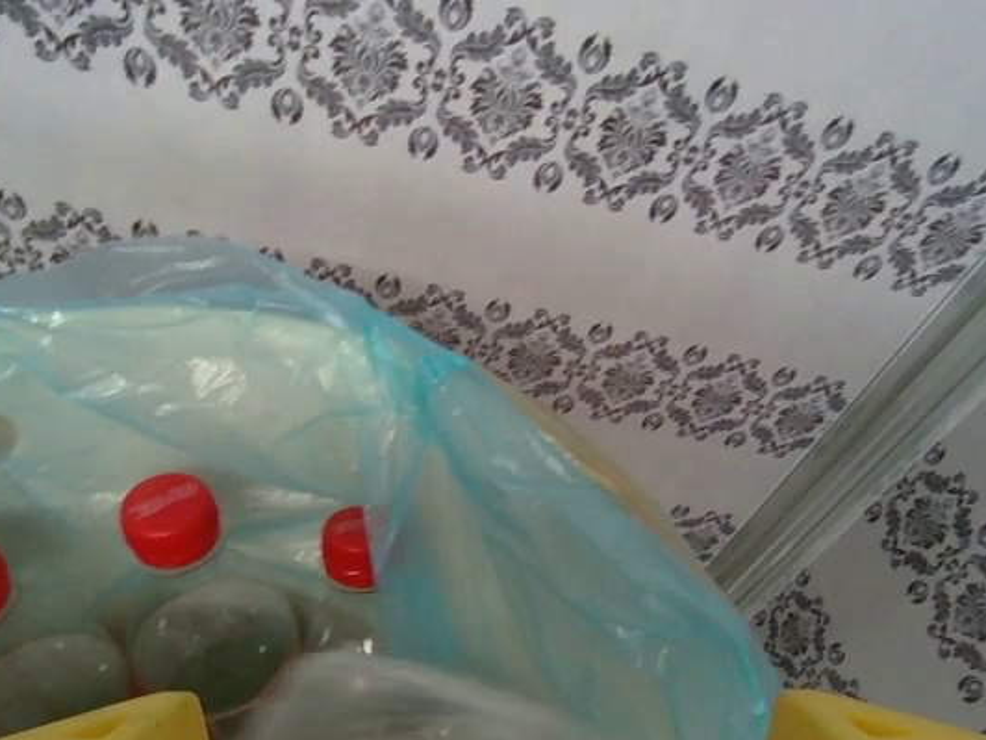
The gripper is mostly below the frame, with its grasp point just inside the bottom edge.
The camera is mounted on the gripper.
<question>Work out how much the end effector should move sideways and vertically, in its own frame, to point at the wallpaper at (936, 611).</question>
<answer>right by 25.6 cm and down by 18.4 cm</answer>
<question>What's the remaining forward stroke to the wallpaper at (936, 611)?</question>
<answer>25.7 cm</answer>
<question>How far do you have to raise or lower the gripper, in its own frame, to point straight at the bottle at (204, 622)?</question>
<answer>down by 10.3 cm</answer>
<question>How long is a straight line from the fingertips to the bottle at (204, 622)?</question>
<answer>20.8 cm</answer>
